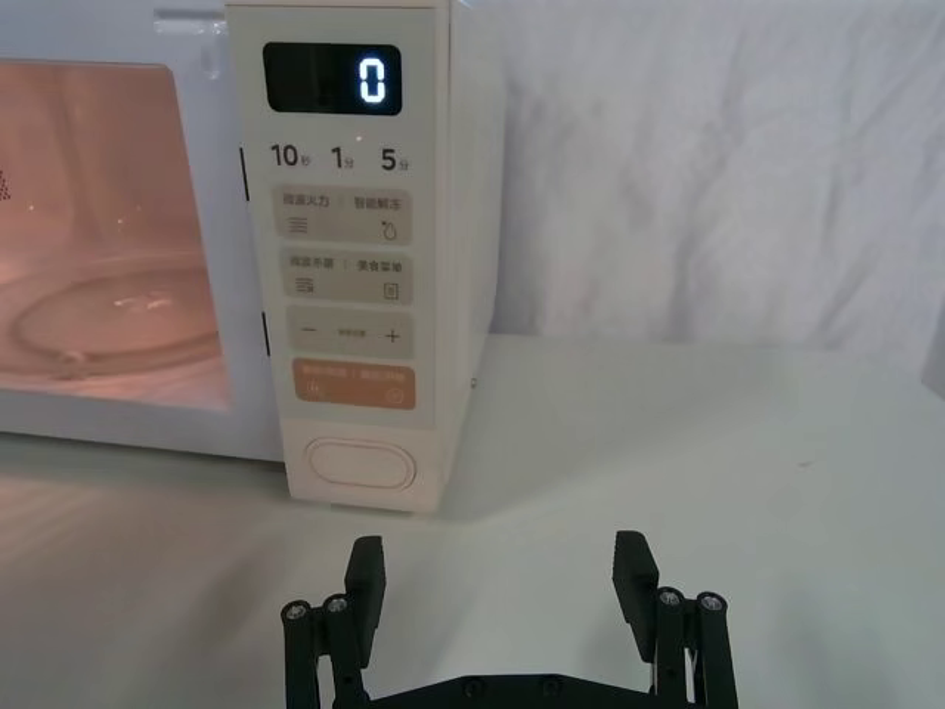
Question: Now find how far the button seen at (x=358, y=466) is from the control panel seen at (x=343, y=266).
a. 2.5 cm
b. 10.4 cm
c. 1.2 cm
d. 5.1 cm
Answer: b

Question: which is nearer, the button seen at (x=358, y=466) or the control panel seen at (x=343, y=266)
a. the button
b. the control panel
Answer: b

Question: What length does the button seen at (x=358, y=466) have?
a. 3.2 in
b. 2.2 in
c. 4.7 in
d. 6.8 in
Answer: b

